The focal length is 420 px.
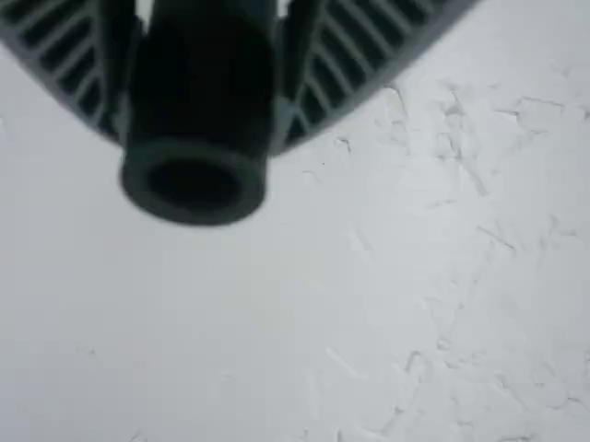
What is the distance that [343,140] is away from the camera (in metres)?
0.245

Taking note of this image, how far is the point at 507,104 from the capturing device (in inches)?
9.59

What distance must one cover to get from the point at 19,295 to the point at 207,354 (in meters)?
0.121

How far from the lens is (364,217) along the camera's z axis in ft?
0.813

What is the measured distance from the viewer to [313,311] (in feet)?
0.829

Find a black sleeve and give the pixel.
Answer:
[199, 120]

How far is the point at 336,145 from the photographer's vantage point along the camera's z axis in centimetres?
24.5

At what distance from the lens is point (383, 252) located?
9.85 inches

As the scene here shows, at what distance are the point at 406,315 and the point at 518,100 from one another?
14.1cm

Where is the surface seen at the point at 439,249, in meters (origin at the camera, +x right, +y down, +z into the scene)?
(0.089, 0.021, 0.249)

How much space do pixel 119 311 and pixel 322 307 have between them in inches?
4.83

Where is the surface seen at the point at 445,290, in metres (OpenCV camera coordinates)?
(0.093, 0.045, 0.251)

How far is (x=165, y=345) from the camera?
0.255 metres

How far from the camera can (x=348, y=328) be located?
0.253m

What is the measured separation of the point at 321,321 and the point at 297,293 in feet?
0.075
